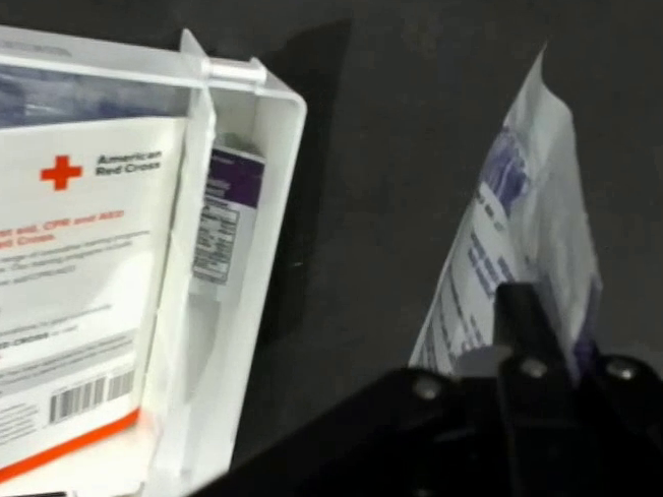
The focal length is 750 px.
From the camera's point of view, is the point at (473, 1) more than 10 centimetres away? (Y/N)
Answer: Y
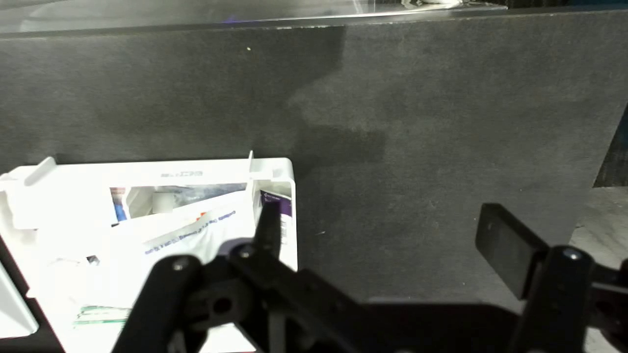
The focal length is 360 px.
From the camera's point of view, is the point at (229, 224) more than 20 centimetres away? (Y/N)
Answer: Y
